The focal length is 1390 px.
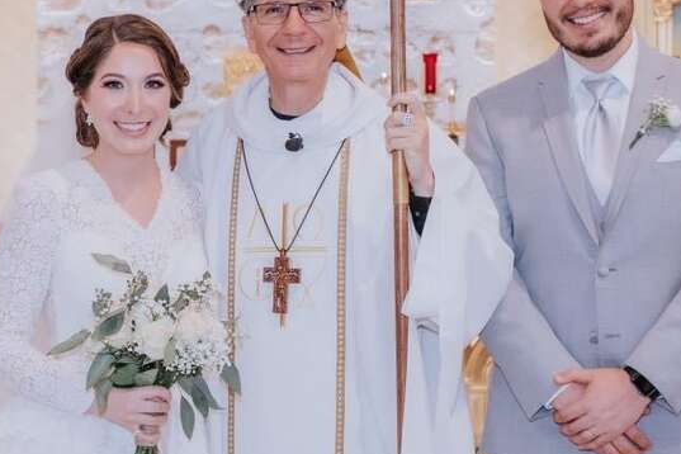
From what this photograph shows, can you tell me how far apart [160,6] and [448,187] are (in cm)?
861

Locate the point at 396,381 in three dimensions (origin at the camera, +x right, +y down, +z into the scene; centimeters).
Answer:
(12, 34, 311)

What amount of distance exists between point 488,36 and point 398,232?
8.49 metres

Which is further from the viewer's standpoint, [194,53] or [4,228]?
[194,53]

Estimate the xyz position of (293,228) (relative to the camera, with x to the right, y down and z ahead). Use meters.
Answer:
(-0.11, 0.00, 3.17)

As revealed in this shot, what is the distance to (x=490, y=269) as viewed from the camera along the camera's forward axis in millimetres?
2943

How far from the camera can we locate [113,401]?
2.91 meters

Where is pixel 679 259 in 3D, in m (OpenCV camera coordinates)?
(0.72, 0.07, 2.98)

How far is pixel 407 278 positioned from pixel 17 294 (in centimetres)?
86

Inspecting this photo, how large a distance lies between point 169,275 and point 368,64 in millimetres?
8481

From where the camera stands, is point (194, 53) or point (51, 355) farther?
point (194, 53)

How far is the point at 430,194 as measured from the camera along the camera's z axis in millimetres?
3048

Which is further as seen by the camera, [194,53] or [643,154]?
[194,53]

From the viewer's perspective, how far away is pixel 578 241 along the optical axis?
117 inches

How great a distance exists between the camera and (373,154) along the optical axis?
3233 millimetres

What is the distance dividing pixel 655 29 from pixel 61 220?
29.0 ft

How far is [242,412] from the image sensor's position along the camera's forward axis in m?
3.14

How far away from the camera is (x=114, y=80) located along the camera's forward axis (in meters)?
3.08

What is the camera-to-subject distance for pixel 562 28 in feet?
9.79

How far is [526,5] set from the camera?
11.1 m

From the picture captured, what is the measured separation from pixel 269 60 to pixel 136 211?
18.0 inches
